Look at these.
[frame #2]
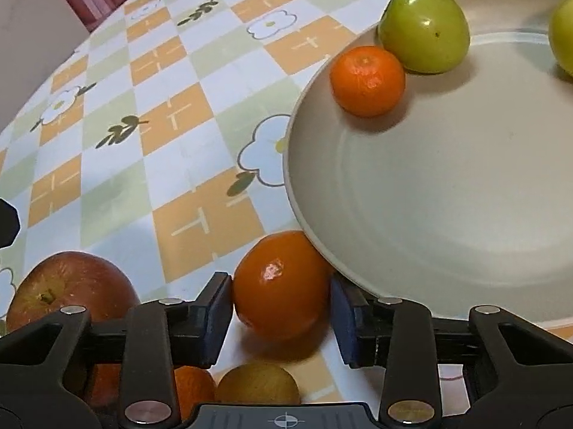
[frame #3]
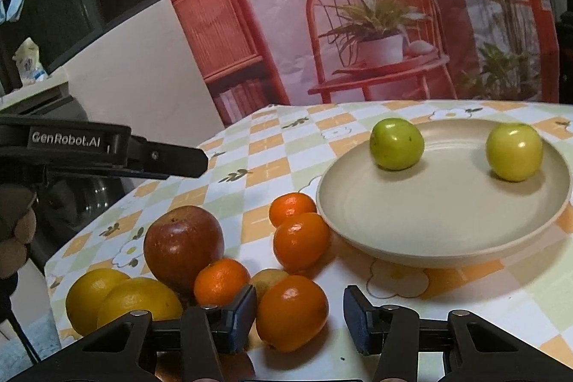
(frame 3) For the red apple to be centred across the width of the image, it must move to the right.
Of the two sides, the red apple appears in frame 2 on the left.
